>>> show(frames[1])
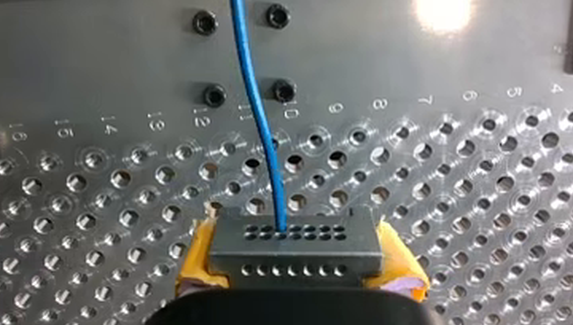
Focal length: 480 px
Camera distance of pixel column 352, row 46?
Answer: Around 20.6cm.
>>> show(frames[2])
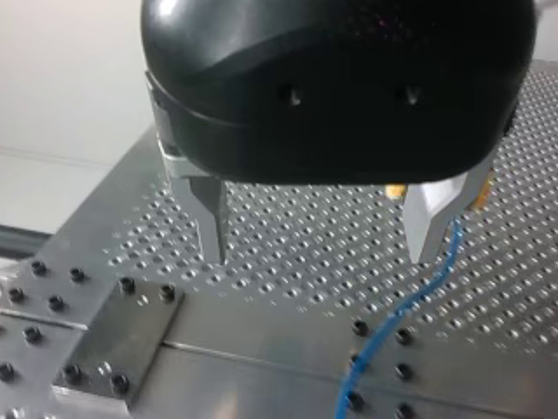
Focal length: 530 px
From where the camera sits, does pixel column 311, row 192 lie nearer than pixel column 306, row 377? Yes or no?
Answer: No.
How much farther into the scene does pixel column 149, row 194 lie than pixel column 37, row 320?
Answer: Around 13.1cm.
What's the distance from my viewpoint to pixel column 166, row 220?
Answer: Around 46.3cm.
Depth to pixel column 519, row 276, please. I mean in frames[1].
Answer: Around 25.0cm.
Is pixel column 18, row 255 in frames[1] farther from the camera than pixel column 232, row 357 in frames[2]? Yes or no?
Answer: No.
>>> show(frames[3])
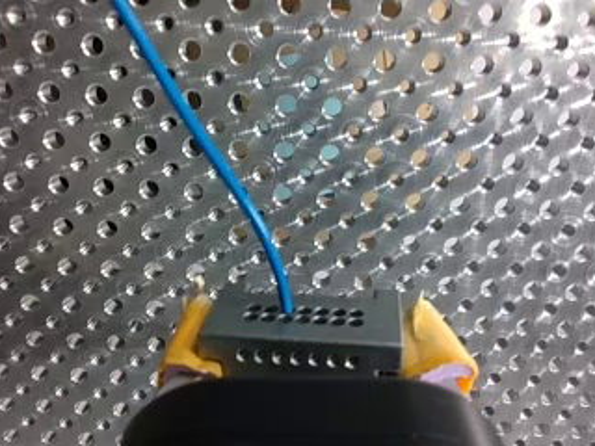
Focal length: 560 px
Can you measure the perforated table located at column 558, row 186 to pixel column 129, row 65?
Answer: Around 19.3cm.
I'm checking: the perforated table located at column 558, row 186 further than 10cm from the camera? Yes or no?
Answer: Yes.
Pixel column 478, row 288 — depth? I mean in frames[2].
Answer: Around 41.6cm.
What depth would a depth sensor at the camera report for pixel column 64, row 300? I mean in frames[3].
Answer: Around 27.3cm.
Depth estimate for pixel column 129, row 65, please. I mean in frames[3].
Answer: Around 23.7cm.
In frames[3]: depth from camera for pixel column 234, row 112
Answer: Around 24.3cm.
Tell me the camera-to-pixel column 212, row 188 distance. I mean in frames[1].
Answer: Around 22.5cm.
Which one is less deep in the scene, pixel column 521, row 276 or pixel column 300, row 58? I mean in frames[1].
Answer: Pixel column 300, row 58.
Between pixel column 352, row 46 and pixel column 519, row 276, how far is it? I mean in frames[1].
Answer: Around 15.0cm.
